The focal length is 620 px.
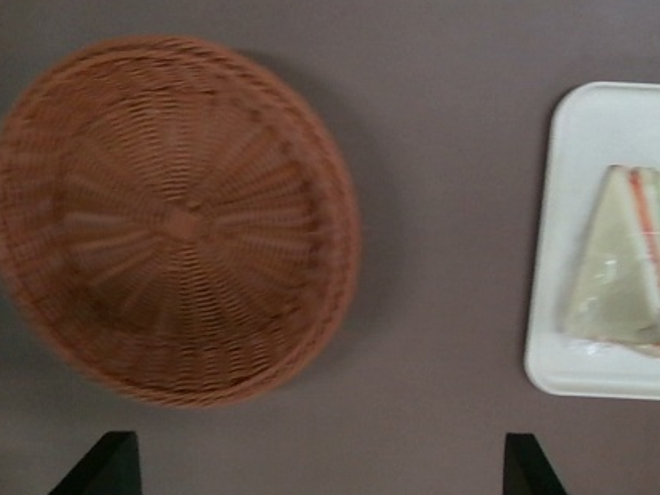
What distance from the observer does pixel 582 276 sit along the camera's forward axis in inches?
19.66

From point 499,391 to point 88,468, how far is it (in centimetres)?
46.5

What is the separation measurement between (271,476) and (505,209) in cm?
33.3

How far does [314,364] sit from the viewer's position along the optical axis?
0.56m

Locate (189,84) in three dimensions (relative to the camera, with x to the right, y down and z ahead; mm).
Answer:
(-106, -125, 482)

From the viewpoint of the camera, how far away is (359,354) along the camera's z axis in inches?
21.58

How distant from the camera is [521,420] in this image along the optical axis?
1.799 ft

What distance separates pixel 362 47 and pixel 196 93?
13.4 cm

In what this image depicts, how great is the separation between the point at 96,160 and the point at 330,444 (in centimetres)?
32.2

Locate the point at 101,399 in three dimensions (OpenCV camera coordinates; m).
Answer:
(-0.212, 0.142, 0.594)

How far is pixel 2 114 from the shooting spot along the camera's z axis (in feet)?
1.72

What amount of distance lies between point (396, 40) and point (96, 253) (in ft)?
1.00

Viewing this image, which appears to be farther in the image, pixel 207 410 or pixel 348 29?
pixel 207 410

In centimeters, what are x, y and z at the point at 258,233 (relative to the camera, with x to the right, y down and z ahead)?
(-5.8, -1.2, 51.5)

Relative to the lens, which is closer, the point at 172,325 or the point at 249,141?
the point at 249,141

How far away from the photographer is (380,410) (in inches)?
22.14

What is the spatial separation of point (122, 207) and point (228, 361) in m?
0.15

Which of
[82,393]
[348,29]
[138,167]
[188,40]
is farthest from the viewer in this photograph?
[82,393]

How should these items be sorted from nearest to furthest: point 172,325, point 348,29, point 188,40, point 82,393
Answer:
point 188,40 < point 348,29 < point 172,325 < point 82,393

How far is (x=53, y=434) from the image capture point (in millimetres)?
612

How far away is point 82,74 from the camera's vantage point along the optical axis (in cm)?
46.3

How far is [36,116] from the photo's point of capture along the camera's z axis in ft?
1.56

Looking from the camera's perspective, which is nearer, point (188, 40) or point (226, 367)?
point (188, 40)
